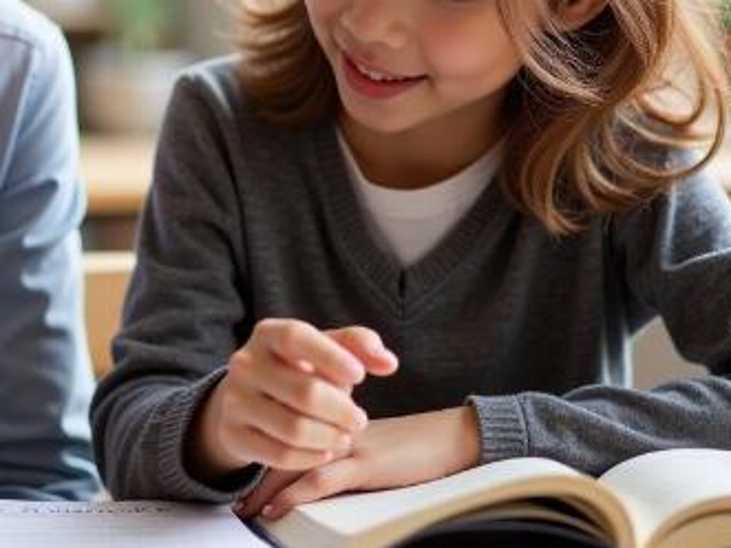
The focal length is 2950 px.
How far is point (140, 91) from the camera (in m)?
3.750
